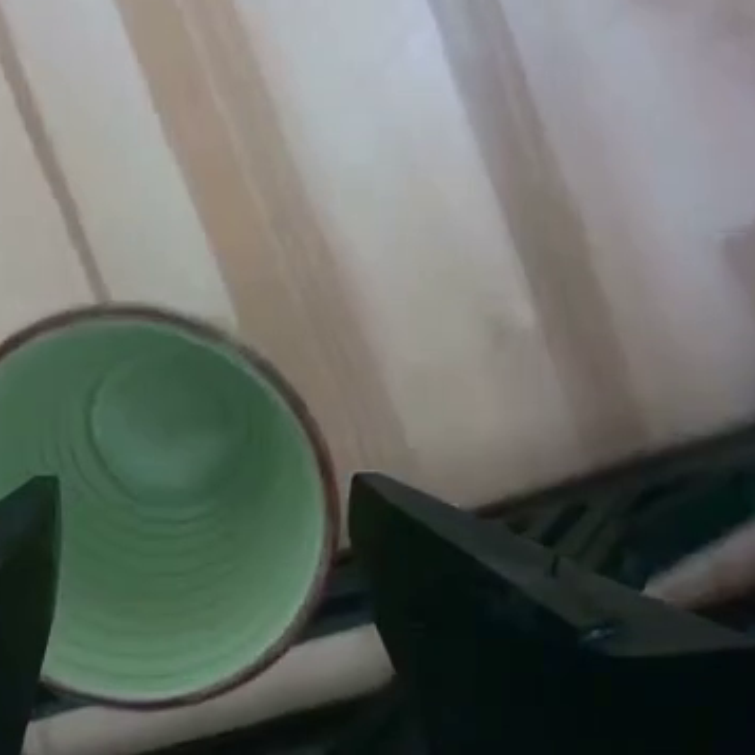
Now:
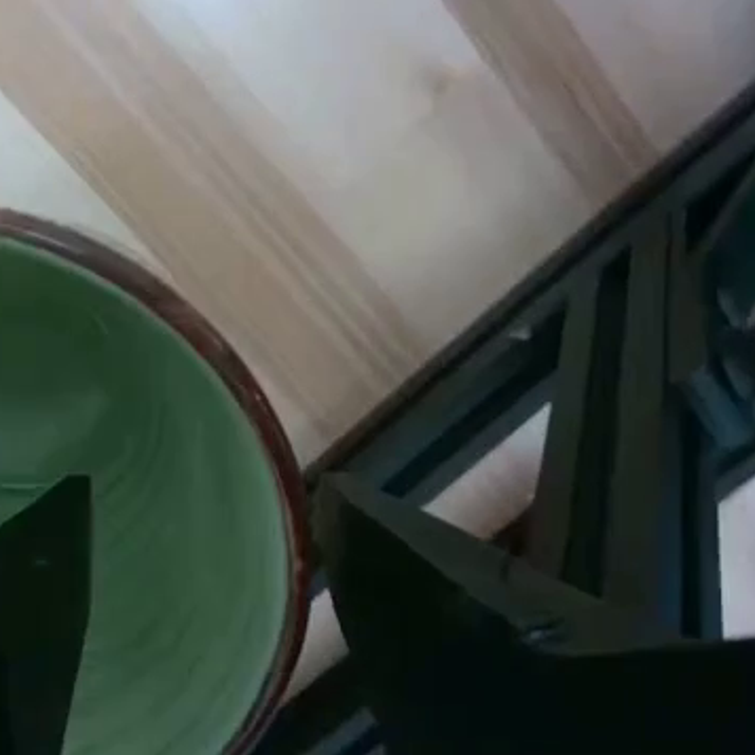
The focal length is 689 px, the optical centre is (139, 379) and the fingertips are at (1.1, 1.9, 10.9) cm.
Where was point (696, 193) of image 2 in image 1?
[655, 484]
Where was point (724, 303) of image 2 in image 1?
[627, 561]
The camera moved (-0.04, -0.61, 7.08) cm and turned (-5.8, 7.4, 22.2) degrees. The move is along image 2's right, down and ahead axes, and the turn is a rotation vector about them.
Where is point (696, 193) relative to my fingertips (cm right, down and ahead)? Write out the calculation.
Match in image 1: (655, 484)
Lens distortion: small
Corrected for the turn = (655, 484) rotated by (5.8, -7.4, -22.2) degrees = (519, 239)
Shift in x = 519 - 696 = -177 px
Pixels from centre = 519 - 139 = 380 px
Depth = (focal length * move right - pixels from centre * move ahead) / shift = (689 * (-0.04) - 380 * 7.08) / (-177) = (-27.56 - 2690.4) / (-177) = -2717.96 / (-177) = 15.4 cm
Right of the camera ≈ 12.6 cm
Down from the camera ≈ -4.2 cm
From the fingertips = (right, down, depth) - fingertips = (12.6, -4.2, 15.4) - (1.1, 1.9, 10.9) = (11.5, -6.1, 4.5) cm
Between the fingers? no
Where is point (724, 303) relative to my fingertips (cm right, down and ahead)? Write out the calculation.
Match in image 1: (627, 561)
Lens distortion: small
Corrected for the turn = (627, 561) rotated by (5.8, -7.4, -22.2) degrees = (519, 315)
Shift in x = 519 - 724 = -205 px
Pixels from centre = 519 - 139 = 380 px
Depth = (focal length * move right - pixels from centre * move ahead) / shift = (689 * (-0.04) - 380 * 7.08) / (-205) = (-27.56 - 2690.4) / (-205) = -2717.96 / (-205) = 13.3 cm
Right of the camera ≈ 11.5 cm
Down from the camera ≈ -1.5 cm
From the fingertips = (right, down, depth) - fingertips = (11.5, -1.5, 13.3) - (1.1, 1.9, 10.9) = (10.4, -3.4, 2.4) cm
Between the fingers? no
